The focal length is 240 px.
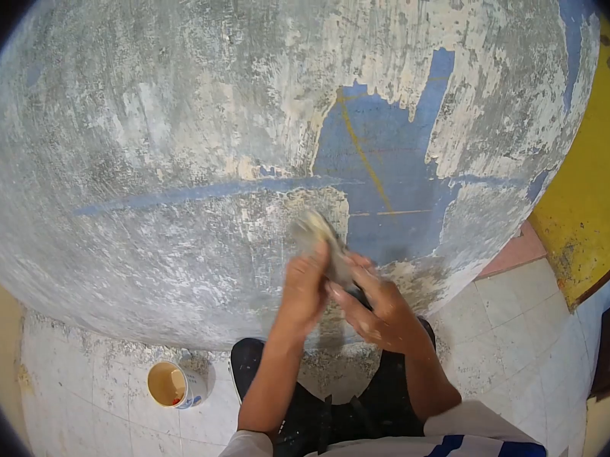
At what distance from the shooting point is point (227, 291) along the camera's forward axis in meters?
0.421

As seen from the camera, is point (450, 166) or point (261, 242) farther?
point (261, 242)

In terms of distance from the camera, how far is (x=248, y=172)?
0.221m

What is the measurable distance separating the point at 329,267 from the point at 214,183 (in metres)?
0.165

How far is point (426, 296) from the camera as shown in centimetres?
55.0

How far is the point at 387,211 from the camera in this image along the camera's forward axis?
282 millimetres

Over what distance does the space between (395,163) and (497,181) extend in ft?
0.604

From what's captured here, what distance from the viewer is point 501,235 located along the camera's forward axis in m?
0.360

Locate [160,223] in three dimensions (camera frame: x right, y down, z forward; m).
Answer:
(-0.185, -0.007, 0.259)

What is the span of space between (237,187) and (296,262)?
0.115 meters

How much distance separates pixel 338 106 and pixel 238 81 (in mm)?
84

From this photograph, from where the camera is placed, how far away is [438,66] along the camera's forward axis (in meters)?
0.141

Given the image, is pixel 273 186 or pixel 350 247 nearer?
pixel 273 186

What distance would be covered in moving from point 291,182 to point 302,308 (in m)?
0.145

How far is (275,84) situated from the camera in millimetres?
156

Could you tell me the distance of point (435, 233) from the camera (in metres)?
0.331

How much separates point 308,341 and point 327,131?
730 mm

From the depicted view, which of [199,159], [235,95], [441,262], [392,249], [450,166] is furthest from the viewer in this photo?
[441,262]

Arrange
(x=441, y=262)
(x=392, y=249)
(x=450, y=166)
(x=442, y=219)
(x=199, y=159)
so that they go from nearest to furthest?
(x=199, y=159) < (x=450, y=166) < (x=442, y=219) < (x=392, y=249) < (x=441, y=262)

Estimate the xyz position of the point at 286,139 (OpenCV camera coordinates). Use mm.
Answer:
(-17, -78, 197)

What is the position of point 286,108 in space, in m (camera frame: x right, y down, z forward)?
(-0.016, -0.098, 0.174)

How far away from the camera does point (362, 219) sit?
29.3cm

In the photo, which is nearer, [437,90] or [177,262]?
[437,90]
